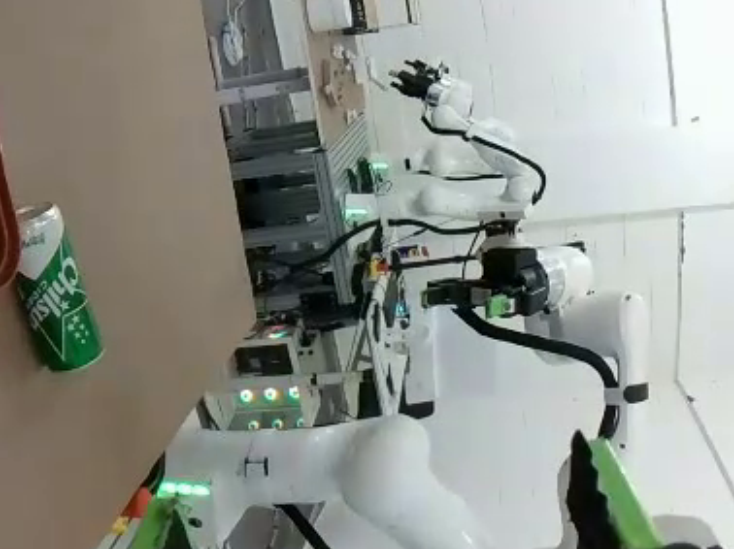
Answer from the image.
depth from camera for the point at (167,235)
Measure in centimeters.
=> Depth: 81.1 cm.
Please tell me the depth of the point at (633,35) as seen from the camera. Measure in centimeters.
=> I'd say 389.7 cm.
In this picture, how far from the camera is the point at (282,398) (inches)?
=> Close to 116.7 in.
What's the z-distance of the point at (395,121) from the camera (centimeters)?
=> 424.4 cm, roughly.
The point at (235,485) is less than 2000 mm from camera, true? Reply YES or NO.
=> YES.
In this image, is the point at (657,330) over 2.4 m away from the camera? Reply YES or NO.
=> YES.
